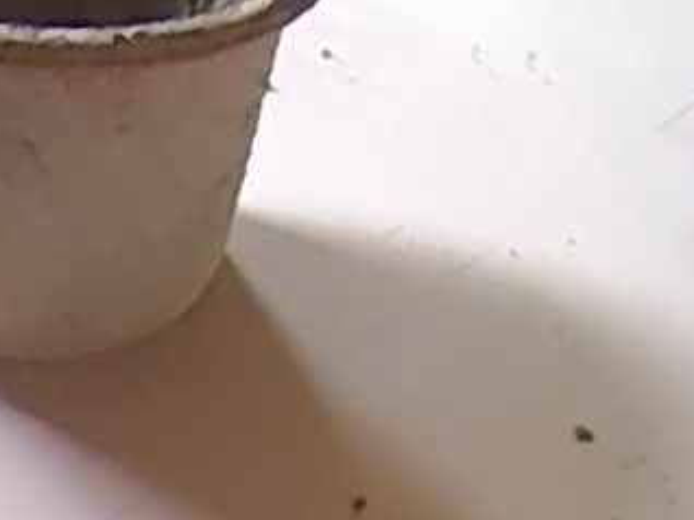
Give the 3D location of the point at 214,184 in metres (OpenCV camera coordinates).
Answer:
(-0.062, -0.035, 0.642)

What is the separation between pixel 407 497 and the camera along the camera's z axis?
610 mm

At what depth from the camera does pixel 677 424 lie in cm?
63.2

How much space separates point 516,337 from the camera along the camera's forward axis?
2.330 feet

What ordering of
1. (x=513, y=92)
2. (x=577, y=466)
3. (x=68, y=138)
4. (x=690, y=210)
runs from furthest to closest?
1. (x=513, y=92)
2. (x=690, y=210)
3. (x=577, y=466)
4. (x=68, y=138)

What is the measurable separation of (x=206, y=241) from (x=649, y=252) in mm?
409

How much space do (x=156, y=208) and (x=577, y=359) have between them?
223 millimetres

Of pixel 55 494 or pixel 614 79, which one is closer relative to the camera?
pixel 55 494

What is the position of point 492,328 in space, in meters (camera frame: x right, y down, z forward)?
(0.074, 0.035, 0.718)

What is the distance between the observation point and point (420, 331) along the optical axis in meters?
0.726

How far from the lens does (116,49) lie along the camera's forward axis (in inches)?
20.75

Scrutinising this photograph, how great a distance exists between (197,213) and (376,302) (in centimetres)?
14.8

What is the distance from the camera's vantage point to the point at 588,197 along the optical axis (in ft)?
3.280

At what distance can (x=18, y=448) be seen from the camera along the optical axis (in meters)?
0.611

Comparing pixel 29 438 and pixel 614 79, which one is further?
pixel 614 79

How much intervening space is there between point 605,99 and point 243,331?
1.386 feet

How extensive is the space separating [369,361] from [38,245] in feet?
0.659

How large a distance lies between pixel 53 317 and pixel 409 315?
0.667 ft

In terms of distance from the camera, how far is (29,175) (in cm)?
58.0

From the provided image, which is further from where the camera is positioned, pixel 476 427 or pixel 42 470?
pixel 476 427

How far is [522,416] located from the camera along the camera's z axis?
2.191 feet

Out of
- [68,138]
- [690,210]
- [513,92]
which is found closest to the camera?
[68,138]

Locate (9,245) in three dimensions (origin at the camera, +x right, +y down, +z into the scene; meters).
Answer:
(-0.147, -0.006, 0.596)
